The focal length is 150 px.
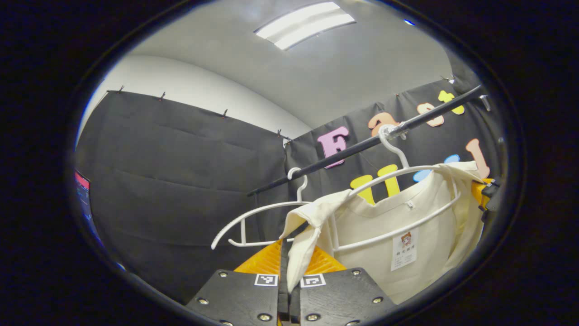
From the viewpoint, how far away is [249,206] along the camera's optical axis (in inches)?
36.16

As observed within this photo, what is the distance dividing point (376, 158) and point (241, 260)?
1.13 meters

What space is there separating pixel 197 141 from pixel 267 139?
2.354ft

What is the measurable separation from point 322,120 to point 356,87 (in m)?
1.28

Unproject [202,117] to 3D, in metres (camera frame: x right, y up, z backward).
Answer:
(-0.758, 0.469, -1.039)

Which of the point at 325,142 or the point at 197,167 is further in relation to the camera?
the point at 325,142

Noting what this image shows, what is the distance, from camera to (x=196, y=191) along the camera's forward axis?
2.371 ft

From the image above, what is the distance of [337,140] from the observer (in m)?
1.12

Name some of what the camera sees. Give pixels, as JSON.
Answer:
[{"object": "empty white hanger", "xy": [253, 212]}, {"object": "cream shirt", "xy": [398, 226]}, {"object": "black rail", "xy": [362, 145]}]

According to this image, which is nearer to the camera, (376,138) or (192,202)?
(376,138)

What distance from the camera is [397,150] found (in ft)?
0.62

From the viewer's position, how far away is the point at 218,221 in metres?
0.72

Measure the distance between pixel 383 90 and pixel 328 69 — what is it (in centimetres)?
119.0

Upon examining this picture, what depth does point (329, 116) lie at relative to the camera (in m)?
3.06

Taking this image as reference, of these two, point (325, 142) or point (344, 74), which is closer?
point (325, 142)

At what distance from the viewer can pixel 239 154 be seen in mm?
1115

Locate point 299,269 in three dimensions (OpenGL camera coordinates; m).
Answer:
(0.008, -0.089, -0.081)

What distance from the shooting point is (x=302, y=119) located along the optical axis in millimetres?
3314
